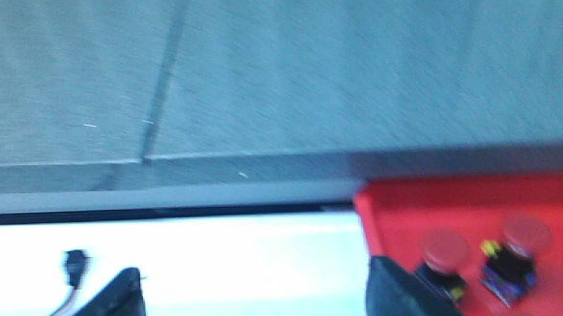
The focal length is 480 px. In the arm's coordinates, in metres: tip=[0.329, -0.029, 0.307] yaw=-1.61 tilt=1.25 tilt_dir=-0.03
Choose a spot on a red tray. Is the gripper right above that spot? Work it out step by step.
Red tray: at (399, 211)
Going straight down, the gripper lands: below the image
Offset right in the image ≈ 0.138 m
Offset up in the image ≈ 0.292 m
Image right, in the arm's axes = (cos(yaw), sin(yaw)) = (cos(-1.61), sin(-1.61)) = (-0.039, -0.999)
Image up, in the arm's axes = (-sin(yaw), cos(yaw)) = (0.999, -0.039)
Move = offset right · image right + offset up · image up = 0.138 · (-0.039, -0.999) + 0.292 · (0.999, -0.039) = (0.286, -0.149) m
New position = tip + move = (0.329, -0.029) + (0.286, -0.149) = (0.615, -0.178) m
Length of the move = √(0.286² + (-0.149)²) = 0.322 m
Lined up (within 0.02 m)? 0.322 ≥ 0.02, so no
